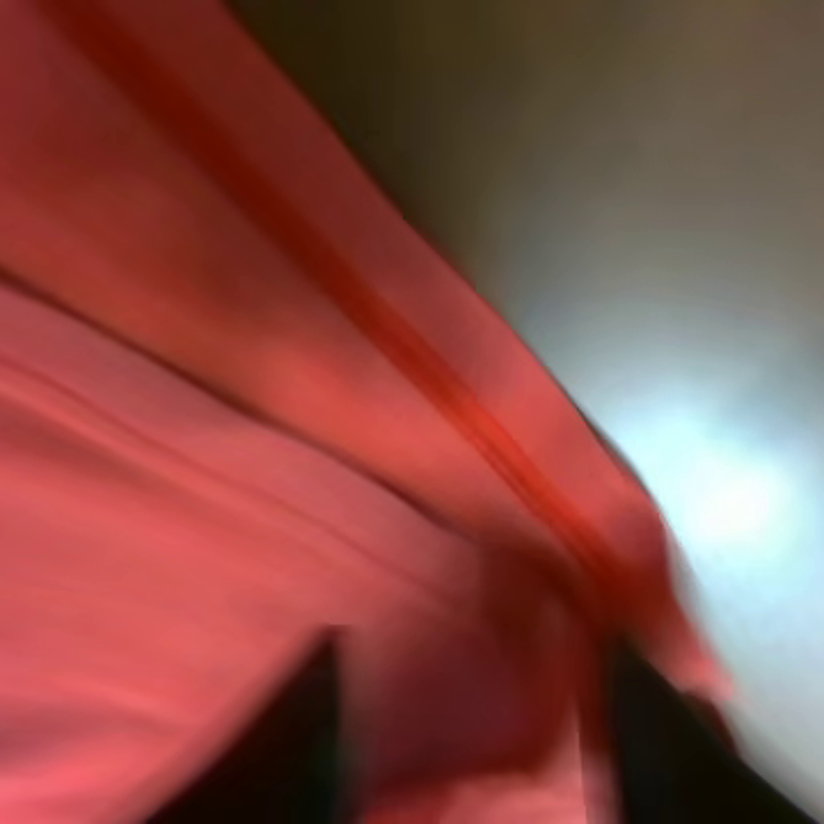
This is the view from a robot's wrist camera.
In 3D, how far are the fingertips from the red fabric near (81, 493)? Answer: 0.080m
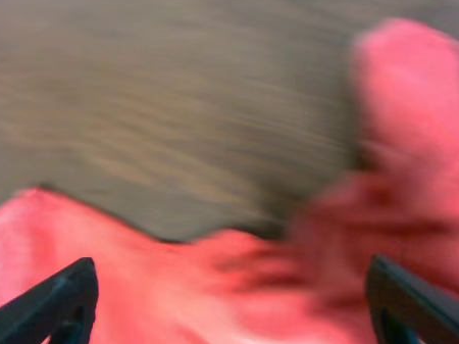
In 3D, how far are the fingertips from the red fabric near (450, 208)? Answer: 0.239m
